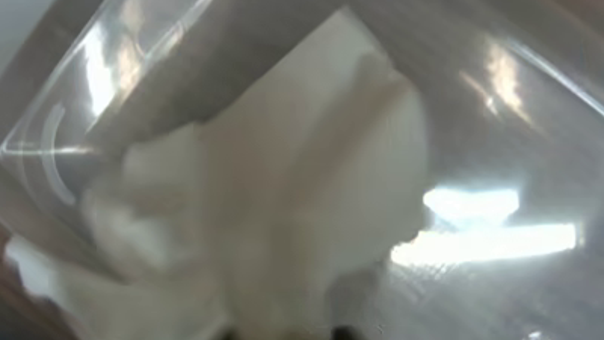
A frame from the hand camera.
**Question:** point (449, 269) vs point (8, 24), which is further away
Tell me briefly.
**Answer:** Point (449, 269), by depth.

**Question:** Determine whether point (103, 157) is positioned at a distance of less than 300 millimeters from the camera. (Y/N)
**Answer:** Y

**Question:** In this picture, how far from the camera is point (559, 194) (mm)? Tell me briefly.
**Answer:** Roughly 186 millimeters from the viewpoint.

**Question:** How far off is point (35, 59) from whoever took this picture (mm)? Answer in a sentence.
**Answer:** Its depth is about 195 millimeters.

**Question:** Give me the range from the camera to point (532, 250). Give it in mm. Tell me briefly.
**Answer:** Around 187 millimeters.

